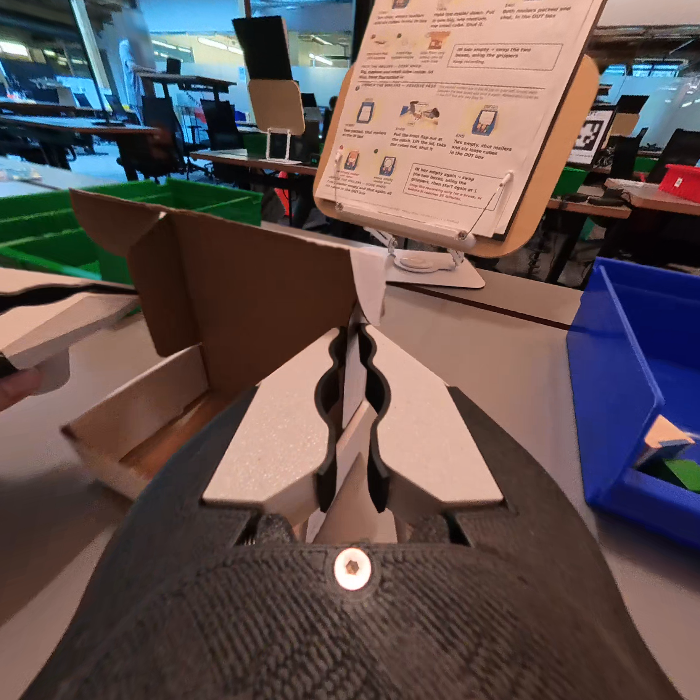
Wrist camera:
Can you tell how far the spot at column 239, row 655 is from the camera? -> The depth at the spot at column 239, row 655 is 40 millimeters.
What's the camera's distance to the spot at column 622, row 127? -> The spot at column 622, row 127 appears at a camera distance of 3555 millimeters.
In this image, is the spot at column 603, row 209 over 2000 millimeters away from the camera? Return a boolean. -> False
Find the depth of the spot at column 282, row 176. -> The depth of the spot at column 282, row 176 is 2073 millimeters.
How much extra depth does the spot at column 410, row 190 have over the spot at column 264, row 231? -> The depth gap between the spot at column 264, row 231 and the farther spot at column 410, row 190 is 272 millimeters.
Estimate how far from the lens the spot at column 143, row 226 is. -> Relative to the camera, the spot at column 143, row 226 sits at a depth of 177 millimeters.
The spot at column 264, row 231 to the spot at column 239, row 655, how far? -> The distance of the spot at column 264, row 231 from the spot at column 239, row 655 is about 160 millimeters.
Give the 3D distance separating the spot at column 622, row 127 and the spot at column 603, row 209. -> Going straight from the spot at column 622, row 127 to the spot at column 603, row 209 covers 3662 millimeters.
